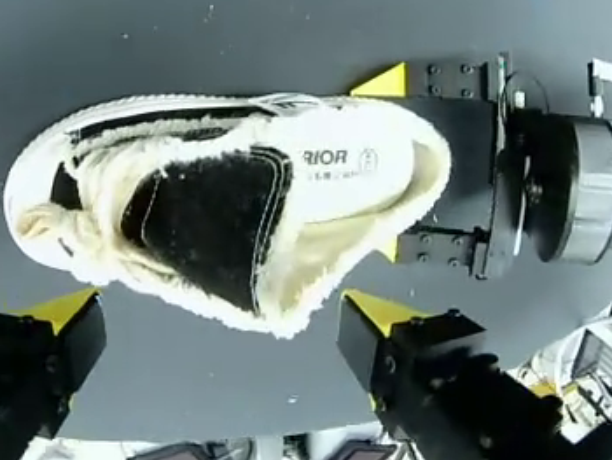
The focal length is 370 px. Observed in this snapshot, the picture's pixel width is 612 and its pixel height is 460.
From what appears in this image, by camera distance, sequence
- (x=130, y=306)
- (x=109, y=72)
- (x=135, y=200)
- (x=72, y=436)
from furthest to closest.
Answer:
(x=72, y=436) → (x=130, y=306) → (x=109, y=72) → (x=135, y=200)

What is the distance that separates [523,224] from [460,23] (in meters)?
0.146

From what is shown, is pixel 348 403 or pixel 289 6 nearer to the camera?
pixel 289 6

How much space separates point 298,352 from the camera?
0.285 meters

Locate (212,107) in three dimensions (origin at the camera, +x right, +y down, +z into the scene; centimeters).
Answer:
(-4.8, -6.3, 17.9)

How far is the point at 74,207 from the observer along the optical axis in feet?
0.496

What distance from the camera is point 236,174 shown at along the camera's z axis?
4.87 inches

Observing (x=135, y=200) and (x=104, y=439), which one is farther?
(x=104, y=439)

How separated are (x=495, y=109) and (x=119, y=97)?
0.751 ft

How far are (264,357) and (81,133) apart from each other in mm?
211

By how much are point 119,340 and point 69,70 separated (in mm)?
202

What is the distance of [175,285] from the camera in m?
0.143

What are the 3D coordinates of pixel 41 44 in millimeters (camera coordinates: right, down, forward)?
(-165, -114, 167)

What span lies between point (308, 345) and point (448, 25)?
0.847 feet

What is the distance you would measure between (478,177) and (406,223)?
9.9 centimetres

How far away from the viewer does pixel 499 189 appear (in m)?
0.191

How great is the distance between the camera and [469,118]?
0.247m

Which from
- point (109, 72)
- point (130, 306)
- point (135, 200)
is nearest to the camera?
point (135, 200)

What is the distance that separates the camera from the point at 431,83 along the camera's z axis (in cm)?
19.7

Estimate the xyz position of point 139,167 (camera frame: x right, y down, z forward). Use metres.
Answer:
(-0.064, -0.024, 0.131)

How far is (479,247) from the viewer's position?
205mm

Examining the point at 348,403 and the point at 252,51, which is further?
the point at 348,403

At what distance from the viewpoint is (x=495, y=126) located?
195mm
